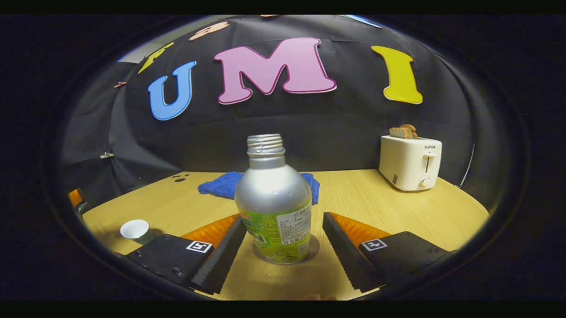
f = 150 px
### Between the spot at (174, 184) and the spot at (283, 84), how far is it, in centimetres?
Approximately 58.9cm.

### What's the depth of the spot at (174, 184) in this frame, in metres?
Approximately 0.501m.

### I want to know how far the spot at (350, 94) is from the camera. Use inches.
Approximately 16.6in.

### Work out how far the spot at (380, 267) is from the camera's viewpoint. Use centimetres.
Approximately 4.5cm.

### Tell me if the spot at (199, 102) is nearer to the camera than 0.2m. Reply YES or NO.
NO.

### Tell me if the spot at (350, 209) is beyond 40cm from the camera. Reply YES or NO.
NO.

